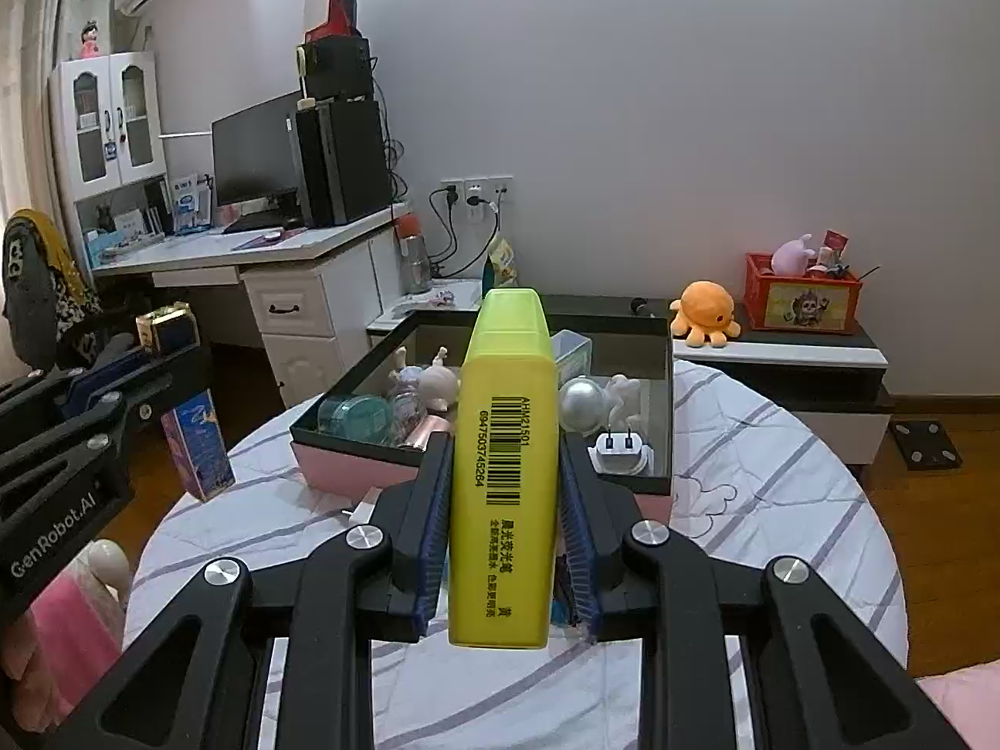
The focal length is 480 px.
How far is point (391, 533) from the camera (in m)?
0.08
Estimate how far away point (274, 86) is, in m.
1.53
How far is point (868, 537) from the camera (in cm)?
22.4
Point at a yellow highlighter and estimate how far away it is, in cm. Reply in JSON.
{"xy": [505, 462], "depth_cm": 10.2}
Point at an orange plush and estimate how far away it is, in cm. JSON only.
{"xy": [706, 309], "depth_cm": 111.0}
